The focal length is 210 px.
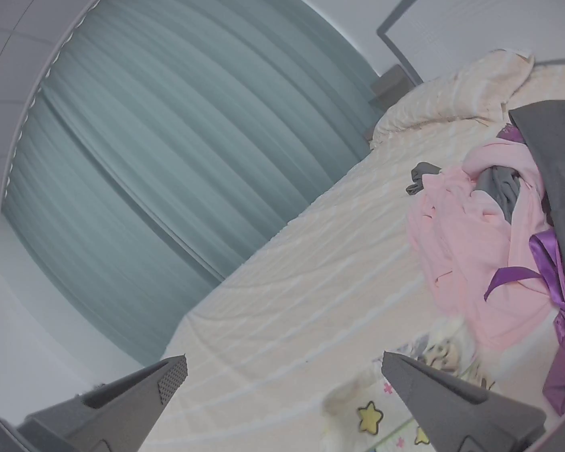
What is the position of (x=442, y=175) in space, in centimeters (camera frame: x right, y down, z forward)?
(22.8, -7.8, 25.5)

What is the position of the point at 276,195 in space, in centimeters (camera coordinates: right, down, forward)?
(-3.4, -19.0, 131.8)

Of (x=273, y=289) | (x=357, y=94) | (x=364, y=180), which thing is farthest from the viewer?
(x=357, y=94)

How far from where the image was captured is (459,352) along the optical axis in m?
0.136

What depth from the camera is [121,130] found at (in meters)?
1.151

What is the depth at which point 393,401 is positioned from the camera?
5.68 inches

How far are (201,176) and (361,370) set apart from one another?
1325mm

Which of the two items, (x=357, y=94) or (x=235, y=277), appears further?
(x=357, y=94)

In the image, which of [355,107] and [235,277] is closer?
[235,277]

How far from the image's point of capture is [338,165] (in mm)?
1292

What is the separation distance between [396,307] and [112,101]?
6.139ft

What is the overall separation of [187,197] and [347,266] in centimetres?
120.5

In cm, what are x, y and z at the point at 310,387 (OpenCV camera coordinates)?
(3.8, 21.2, 22.5)

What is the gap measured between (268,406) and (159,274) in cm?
150.1

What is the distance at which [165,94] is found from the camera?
3.688 feet

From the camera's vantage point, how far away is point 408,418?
11.9 centimetres

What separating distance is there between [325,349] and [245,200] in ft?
3.768

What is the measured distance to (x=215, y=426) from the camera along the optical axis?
0.256m

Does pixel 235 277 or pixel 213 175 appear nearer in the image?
pixel 235 277

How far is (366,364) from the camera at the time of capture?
201 millimetres

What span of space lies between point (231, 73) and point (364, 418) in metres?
1.540

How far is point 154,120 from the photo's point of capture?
1161 mm

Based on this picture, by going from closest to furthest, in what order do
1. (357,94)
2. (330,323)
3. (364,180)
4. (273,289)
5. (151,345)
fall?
(330,323)
(273,289)
(364,180)
(357,94)
(151,345)
